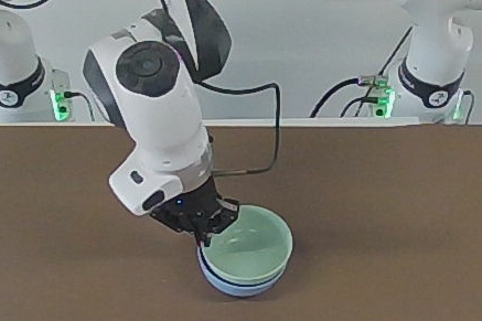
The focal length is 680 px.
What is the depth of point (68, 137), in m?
1.225
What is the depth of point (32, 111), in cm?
132.6
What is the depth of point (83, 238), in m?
1.094
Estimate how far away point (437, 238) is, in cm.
110.4
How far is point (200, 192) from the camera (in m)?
0.862
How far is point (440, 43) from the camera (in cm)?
121.3
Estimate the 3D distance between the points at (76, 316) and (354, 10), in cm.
120.2
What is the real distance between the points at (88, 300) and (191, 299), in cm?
15.5
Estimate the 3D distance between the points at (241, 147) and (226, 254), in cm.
26.7
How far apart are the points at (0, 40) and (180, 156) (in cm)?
59.3
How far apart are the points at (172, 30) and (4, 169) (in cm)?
52.1
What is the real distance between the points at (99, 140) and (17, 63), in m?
0.208
